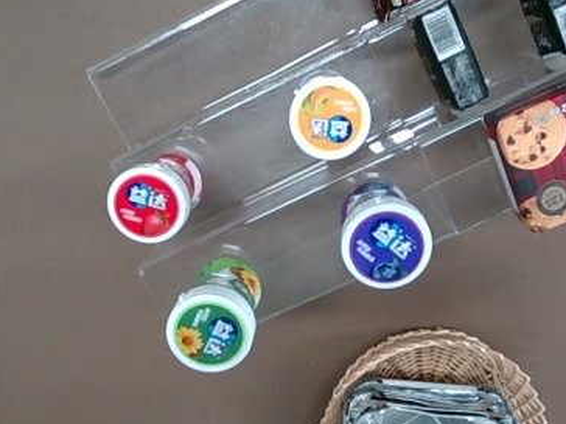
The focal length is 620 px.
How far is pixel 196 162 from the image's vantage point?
0.56m

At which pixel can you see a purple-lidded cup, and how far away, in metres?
(384, 239), 0.381 metres

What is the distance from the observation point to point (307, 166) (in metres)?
0.58

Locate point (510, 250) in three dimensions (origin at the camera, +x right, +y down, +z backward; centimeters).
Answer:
(22.2, 3.8, -58.7)

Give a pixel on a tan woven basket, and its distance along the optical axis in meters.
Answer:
(431,356), 0.605 meters

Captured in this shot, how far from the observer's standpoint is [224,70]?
564 mm

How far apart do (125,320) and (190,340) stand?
0.25 metres

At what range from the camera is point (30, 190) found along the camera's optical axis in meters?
0.61

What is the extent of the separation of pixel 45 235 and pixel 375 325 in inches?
13.11

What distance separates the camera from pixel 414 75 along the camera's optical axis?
1.821ft

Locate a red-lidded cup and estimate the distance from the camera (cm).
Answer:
[151, 201], 42.3 cm

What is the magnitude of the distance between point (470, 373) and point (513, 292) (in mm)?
93

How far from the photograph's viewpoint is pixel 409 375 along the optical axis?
0.61 metres

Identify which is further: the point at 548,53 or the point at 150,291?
the point at 150,291

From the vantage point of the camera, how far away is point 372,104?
56.6cm

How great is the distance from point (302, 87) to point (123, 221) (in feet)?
0.49

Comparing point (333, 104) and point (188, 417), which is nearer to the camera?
point (333, 104)

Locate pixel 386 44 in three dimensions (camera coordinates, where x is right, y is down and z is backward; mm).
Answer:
(91, -147, -548)

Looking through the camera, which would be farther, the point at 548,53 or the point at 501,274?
the point at 501,274

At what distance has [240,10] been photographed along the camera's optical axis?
55.2 centimetres

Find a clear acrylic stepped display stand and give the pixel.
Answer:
(289,33)

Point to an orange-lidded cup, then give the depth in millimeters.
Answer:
[330, 117], 385 millimeters

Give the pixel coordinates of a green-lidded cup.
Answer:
[212, 328]
